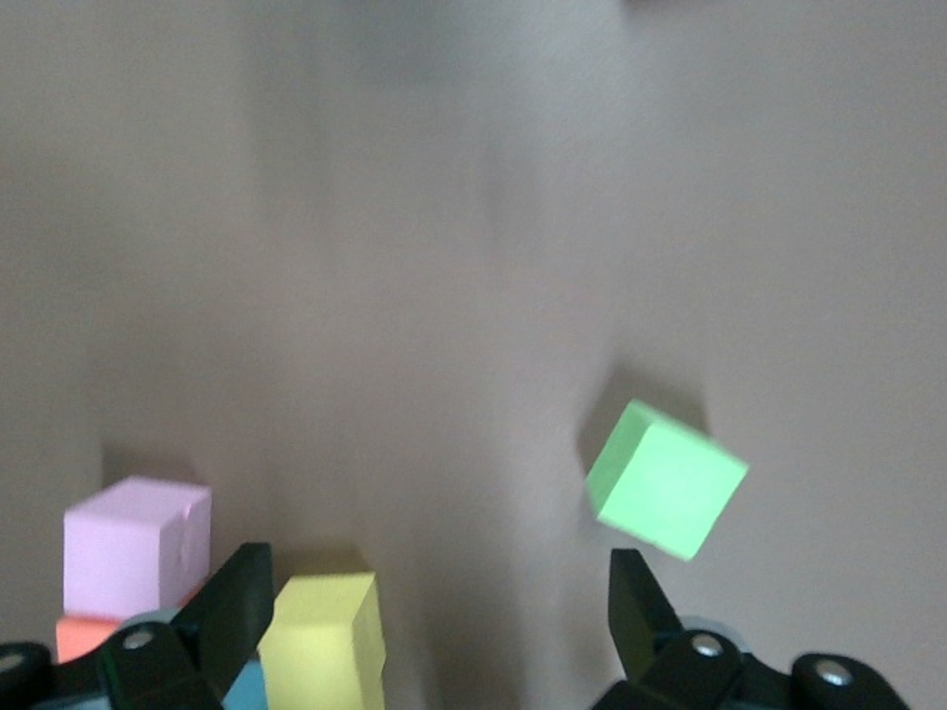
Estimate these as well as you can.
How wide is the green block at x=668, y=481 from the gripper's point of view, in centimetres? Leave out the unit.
7.5

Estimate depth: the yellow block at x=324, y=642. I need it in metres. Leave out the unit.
0.330

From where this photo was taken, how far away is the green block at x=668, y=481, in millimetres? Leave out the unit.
307

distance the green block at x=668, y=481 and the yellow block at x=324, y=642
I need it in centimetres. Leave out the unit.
21.6

